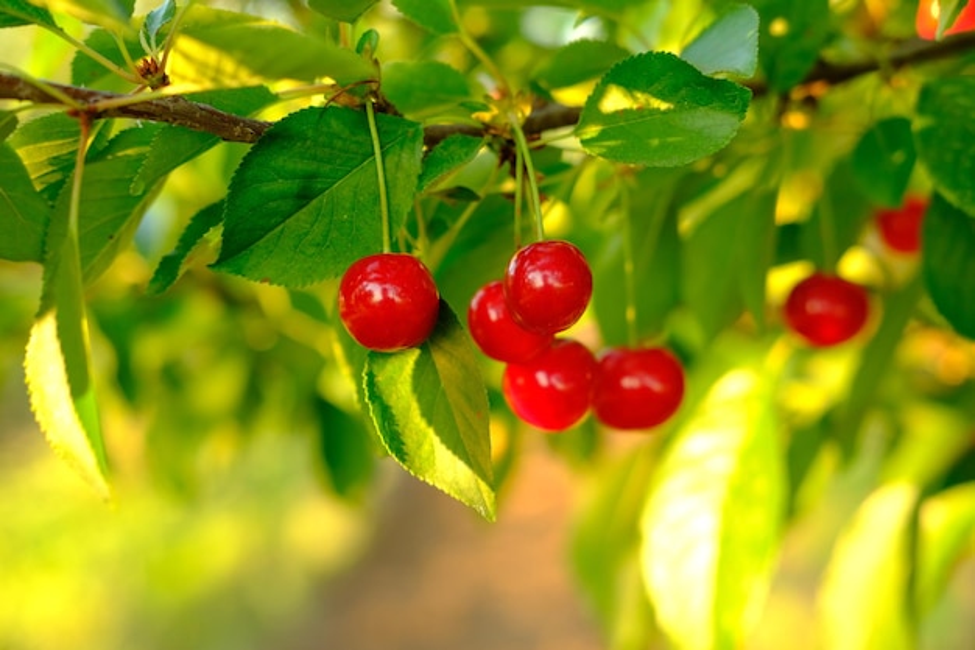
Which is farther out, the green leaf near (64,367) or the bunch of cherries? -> the bunch of cherries
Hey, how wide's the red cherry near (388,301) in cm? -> 1.8 centimeters
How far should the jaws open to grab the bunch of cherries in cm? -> 4.5 centimeters
